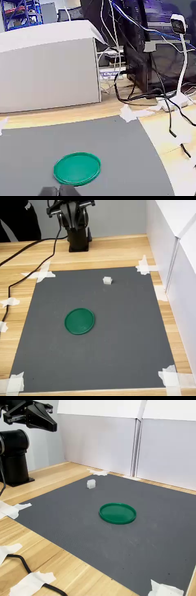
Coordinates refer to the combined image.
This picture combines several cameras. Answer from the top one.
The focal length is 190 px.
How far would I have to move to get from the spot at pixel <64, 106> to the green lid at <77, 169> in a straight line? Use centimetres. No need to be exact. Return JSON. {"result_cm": 27}
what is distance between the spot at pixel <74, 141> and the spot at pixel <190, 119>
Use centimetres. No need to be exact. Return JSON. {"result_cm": 30}
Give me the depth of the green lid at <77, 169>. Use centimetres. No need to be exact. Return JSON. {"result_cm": 32}
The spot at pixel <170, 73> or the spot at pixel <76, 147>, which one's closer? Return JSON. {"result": "spot at pixel <76, 147>"}
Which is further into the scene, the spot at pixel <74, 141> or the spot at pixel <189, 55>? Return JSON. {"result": "spot at pixel <189, 55>"}
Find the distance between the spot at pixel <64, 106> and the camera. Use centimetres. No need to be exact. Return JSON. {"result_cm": 56}
